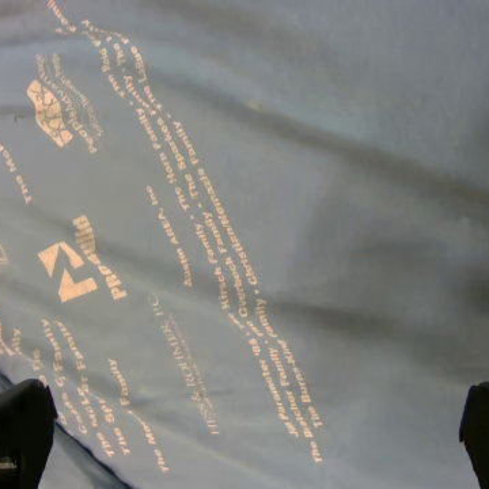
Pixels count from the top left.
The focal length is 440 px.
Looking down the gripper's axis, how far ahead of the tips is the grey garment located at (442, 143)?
8.4 centimetres

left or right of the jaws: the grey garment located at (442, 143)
right

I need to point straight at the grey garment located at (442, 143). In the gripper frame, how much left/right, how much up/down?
right 6.4 centimetres, up 3.9 centimetres

